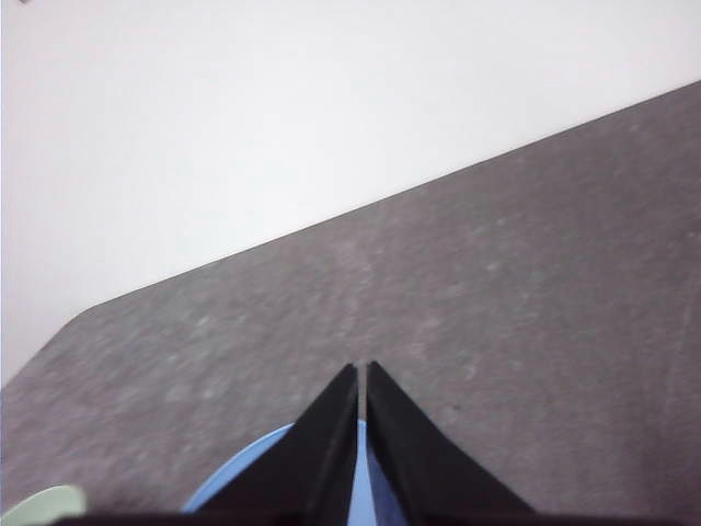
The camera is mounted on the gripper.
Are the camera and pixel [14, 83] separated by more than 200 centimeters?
no
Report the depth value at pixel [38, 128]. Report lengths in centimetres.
about 76.5 centimeters
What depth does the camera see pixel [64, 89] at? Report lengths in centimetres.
about 72.7 centimeters
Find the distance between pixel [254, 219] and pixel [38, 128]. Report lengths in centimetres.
about 35.4 centimeters
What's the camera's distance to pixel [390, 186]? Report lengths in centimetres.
about 74.8 centimeters
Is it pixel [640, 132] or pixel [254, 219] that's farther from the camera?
pixel [254, 219]
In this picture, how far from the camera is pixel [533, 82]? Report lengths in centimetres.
about 64.7 centimeters
